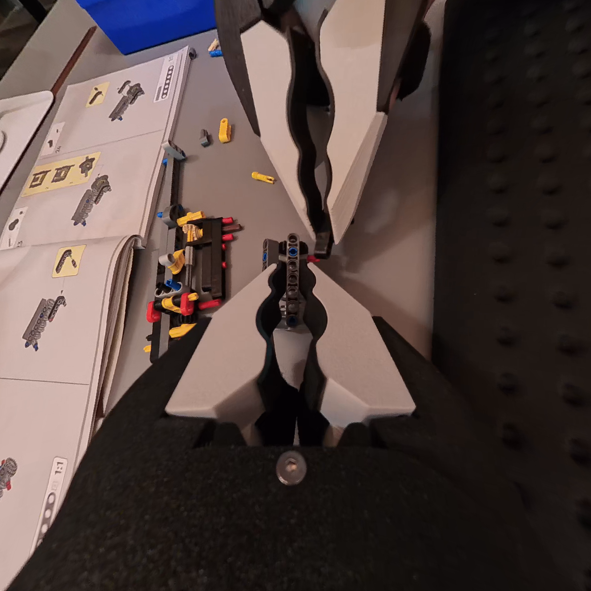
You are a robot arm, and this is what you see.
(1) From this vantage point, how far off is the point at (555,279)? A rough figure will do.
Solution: I'd estimate 0.12 m.
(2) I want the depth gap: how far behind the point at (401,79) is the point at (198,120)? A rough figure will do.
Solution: The point at (198,120) is 0.15 m farther back.
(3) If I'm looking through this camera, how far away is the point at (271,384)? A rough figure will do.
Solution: Maybe 0.07 m.
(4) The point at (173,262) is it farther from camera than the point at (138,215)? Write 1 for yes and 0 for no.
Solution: 0
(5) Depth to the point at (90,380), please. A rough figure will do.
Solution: That's 0.18 m.
